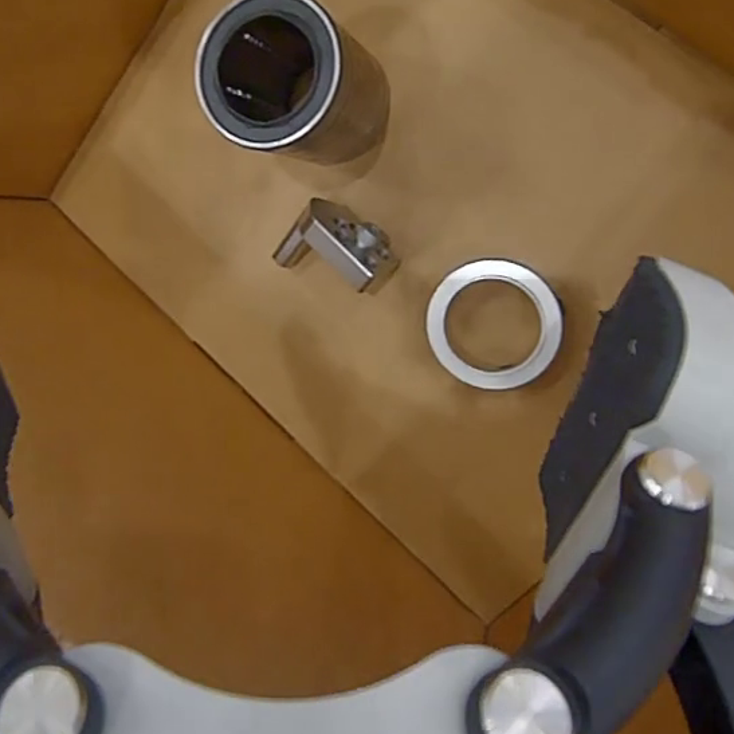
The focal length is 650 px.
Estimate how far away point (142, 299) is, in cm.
30.5
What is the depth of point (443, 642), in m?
0.239
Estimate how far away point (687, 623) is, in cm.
6.5
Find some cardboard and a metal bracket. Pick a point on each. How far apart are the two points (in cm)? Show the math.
Cardboard: pixel (553, 136), depth ≈ 24.3 cm
Metal bracket: pixel (326, 228), depth ≈ 25.4 cm
Offset in the image plane ≈ 9.4 cm
Depth offset = 25.4 - 24.3 = 1.1 cm
Distance = √(offset in the image plane² + depth offset²) = √(9.4² + 1.1²) = 9.5 cm
